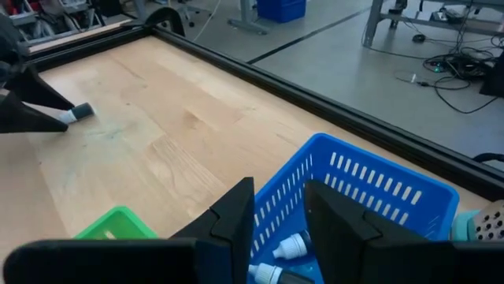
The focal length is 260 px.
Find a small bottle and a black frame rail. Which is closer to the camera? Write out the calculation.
Small bottle: at (294, 248), depth ~ 19.7 cm
Black frame rail: at (469, 173), depth ~ 23.6 cm
Depths: 19.7 < 23.6
Answer: small bottle
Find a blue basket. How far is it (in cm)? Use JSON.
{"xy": [413, 200], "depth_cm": 20.1}
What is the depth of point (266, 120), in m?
0.34
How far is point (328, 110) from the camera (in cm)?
32.7
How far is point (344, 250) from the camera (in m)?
0.07
